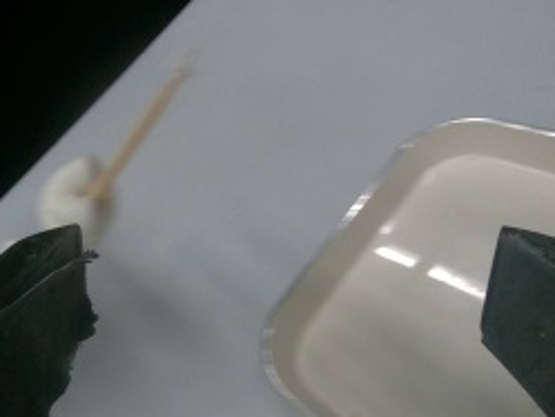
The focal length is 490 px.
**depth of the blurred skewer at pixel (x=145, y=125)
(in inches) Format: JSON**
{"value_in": 15.3}

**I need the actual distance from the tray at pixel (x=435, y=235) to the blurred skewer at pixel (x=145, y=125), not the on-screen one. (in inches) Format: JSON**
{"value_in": 10.1}

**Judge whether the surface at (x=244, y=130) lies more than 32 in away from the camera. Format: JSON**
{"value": false}

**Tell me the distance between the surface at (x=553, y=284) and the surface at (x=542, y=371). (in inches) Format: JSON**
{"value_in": 0.6}

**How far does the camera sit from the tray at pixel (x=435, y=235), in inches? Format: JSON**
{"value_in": 8.7}

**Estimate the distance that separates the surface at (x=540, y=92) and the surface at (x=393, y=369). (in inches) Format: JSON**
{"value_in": 6.0}

